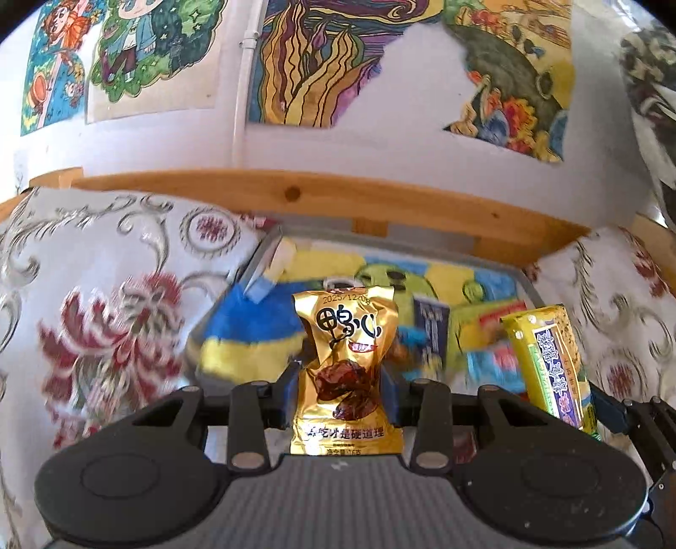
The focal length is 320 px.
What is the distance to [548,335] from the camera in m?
0.17

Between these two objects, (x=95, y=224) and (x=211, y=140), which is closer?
(x=95, y=224)

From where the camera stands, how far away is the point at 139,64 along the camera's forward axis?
12.70 inches

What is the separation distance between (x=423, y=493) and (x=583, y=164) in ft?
2.14

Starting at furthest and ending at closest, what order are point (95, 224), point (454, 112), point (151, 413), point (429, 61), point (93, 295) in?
1. point (454, 112)
2. point (429, 61)
3. point (95, 224)
4. point (93, 295)
5. point (151, 413)

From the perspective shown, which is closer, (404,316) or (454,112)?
(404,316)

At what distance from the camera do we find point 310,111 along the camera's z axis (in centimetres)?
39.7

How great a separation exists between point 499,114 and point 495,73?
0.07 m

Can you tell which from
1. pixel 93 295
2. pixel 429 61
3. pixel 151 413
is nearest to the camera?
pixel 151 413

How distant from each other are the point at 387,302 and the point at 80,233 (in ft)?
0.97

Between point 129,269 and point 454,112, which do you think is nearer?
point 129,269

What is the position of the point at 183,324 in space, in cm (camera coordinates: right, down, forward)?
(-13.6, 2.7, 24.6)

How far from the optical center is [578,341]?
287mm

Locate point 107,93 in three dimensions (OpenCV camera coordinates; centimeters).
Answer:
(-39.9, -34.3, 33.7)

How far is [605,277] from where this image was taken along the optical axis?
1.012 feet

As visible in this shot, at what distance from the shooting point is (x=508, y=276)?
41.5cm

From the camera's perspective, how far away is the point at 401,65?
0.36m

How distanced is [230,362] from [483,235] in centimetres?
38.1

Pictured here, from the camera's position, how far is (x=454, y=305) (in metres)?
0.37

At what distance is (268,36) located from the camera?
332 millimetres

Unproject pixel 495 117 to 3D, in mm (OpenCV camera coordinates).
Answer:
(249, -284, 401)

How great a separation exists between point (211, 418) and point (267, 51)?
47.2 centimetres

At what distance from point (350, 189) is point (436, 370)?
0.25 meters
